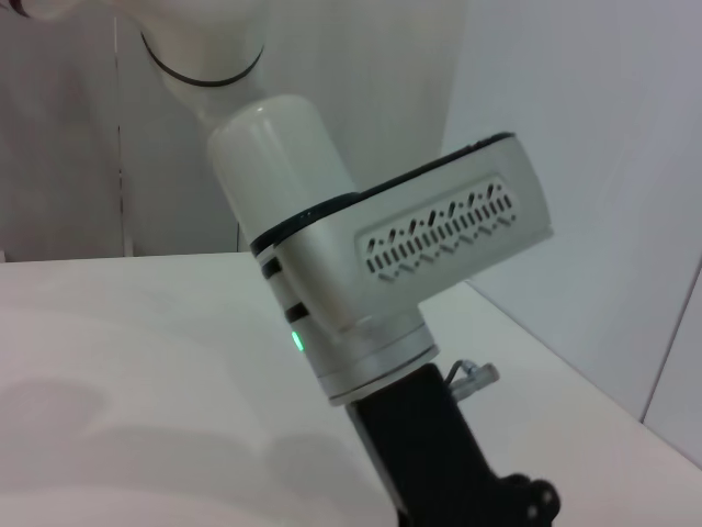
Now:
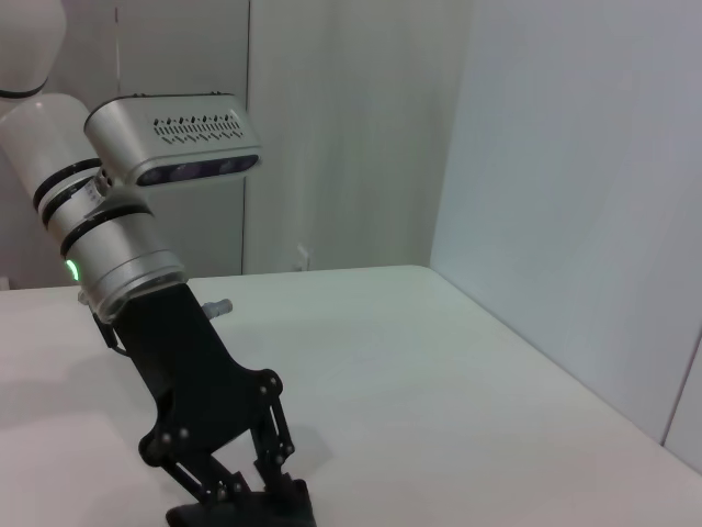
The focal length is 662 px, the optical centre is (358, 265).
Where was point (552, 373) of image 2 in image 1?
[538, 352]
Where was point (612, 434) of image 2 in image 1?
[593, 410]
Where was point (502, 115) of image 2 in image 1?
[497, 99]
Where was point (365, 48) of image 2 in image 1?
[364, 28]
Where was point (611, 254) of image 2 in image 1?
[598, 237]
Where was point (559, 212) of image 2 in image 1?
[549, 195]
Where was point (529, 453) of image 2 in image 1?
[512, 427]
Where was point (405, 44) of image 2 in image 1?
[403, 25]
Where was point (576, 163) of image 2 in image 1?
[566, 147]
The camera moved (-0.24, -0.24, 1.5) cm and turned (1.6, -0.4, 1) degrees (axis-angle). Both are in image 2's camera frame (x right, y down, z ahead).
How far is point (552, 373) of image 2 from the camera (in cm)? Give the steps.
In image 1: (538, 352)
Lens distortion: small
Corrected for the turn = (538, 352) rotated by (-1.6, 0.4, -1) degrees = (545, 368)
Parallax in x = 545 - 552 = -7 px, too small to triangulate
Depth ≈ 63.1 cm
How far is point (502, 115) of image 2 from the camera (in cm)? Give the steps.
In image 1: (497, 99)
Lens distortion: small
Corrected for the turn = (497, 99) rotated by (-1.6, 0.4, -1) degrees = (498, 116)
Parallax in x = 498 - 502 = -4 px, too small to triangulate
Depth ≈ 70.2 cm
